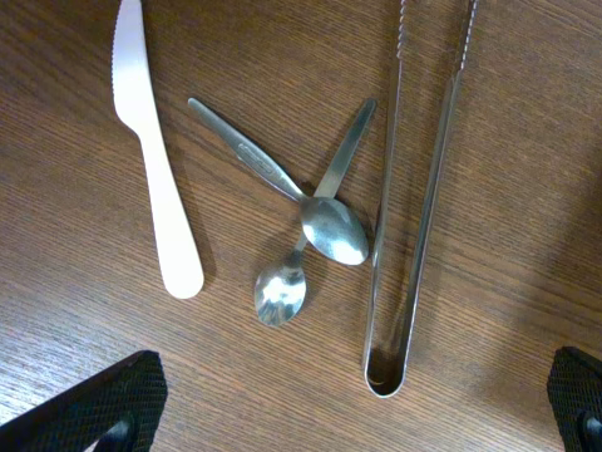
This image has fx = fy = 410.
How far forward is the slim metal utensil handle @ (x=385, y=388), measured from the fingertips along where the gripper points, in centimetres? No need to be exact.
Roughly 10 centimetres.
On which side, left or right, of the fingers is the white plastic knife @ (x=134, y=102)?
Left, as far as I can tell.
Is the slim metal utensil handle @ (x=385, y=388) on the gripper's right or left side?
Right, I think.
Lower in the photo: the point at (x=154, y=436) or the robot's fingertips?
In the photo, the point at (x=154, y=436) appears lower than the robot's fingertips.
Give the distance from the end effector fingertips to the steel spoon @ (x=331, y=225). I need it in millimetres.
130 millimetres.
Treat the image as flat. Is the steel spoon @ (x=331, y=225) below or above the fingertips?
In the image, the steel spoon @ (x=331, y=225) is above the fingertips.
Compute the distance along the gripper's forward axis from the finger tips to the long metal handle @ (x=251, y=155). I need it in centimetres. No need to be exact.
Something like 15 centimetres.
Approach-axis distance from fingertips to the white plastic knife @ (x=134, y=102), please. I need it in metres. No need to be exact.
Approx. 0.16 metres.
